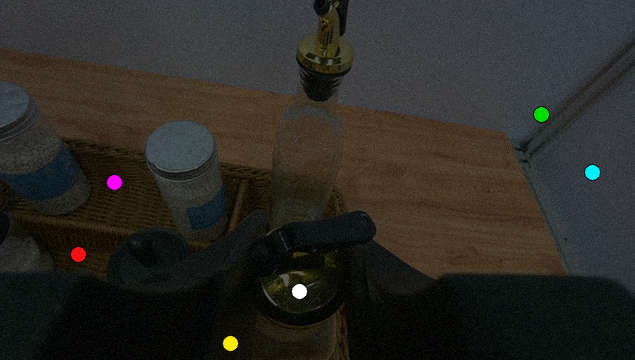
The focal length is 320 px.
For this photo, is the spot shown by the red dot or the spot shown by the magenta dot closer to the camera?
spot shown by the red dot
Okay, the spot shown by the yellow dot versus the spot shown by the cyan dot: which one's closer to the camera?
spot shown by the yellow dot
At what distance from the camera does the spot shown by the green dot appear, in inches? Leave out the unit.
23.2
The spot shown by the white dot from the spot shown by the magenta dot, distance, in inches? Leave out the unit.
15.3
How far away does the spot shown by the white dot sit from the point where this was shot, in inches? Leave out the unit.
4.1
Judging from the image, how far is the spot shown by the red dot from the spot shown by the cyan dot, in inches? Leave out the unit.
29.1
